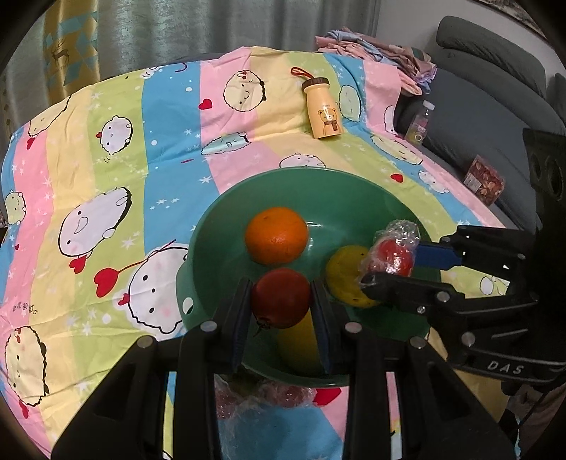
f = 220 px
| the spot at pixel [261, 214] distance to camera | 22.1 centimeters |
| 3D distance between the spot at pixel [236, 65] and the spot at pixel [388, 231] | 43.1 centimeters |
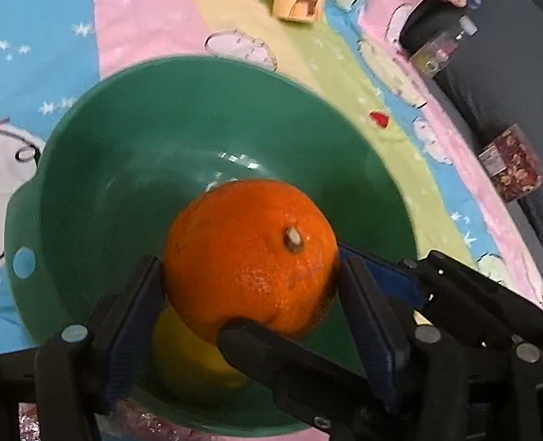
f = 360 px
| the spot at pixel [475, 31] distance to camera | 58.7 centimeters |
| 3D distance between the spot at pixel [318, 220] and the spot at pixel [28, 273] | 10.8 centimeters |
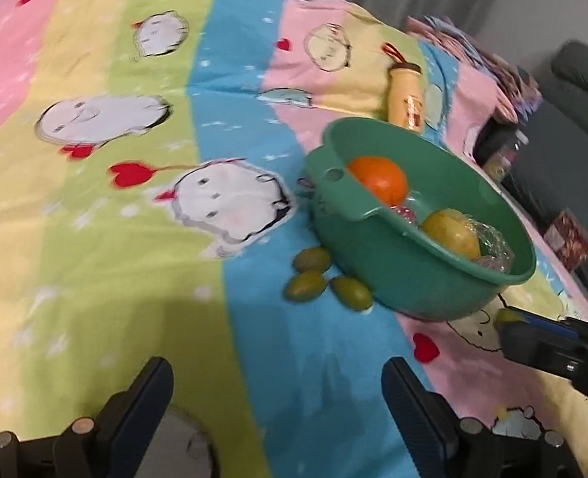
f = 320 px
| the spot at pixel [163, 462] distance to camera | 10.6 centimeters |
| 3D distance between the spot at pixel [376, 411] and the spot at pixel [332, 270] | 10.5 centimeters |
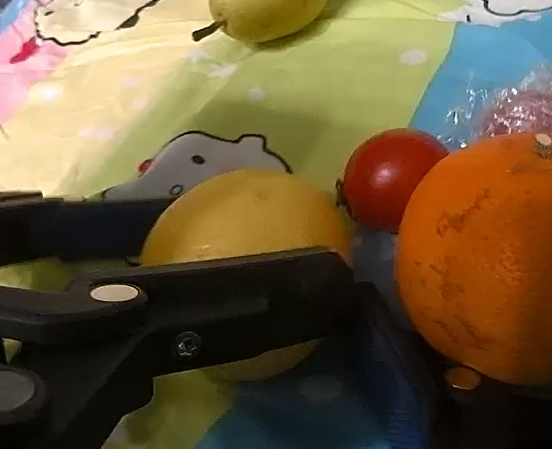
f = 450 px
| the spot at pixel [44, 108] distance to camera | 24.5 centimeters |
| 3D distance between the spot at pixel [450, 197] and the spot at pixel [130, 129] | 16.7 centimeters |
